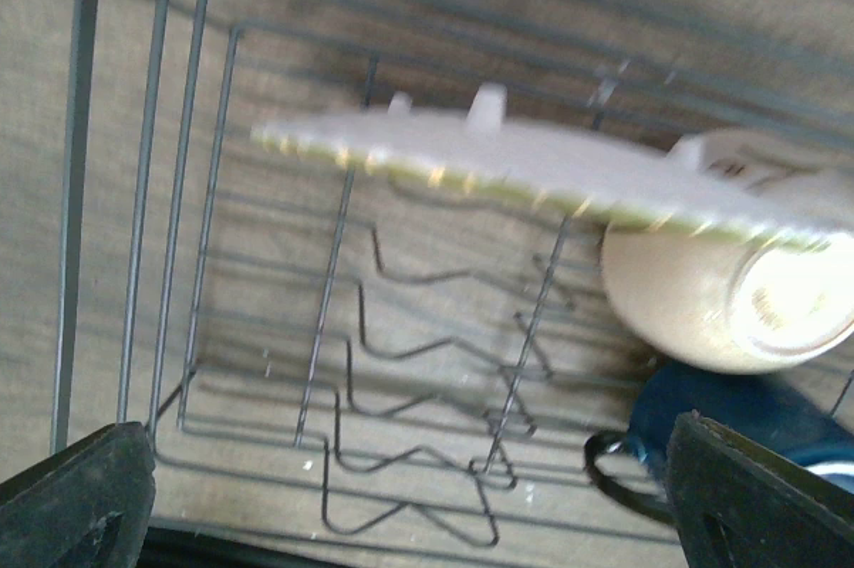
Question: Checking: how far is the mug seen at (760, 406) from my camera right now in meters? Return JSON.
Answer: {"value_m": 0.256}

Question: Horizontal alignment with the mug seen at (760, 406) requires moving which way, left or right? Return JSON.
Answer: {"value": "right"}

